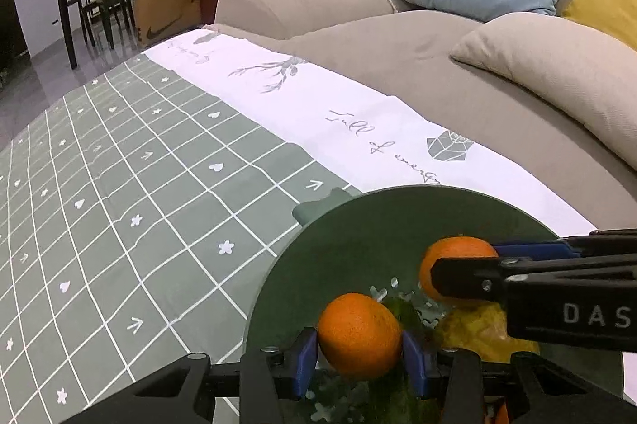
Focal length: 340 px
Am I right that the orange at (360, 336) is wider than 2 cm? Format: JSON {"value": true}
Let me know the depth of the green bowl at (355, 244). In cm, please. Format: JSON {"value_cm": 19.8}
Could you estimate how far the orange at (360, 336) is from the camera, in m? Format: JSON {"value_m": 0.139}
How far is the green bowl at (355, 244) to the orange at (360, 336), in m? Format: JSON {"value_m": 0.072}
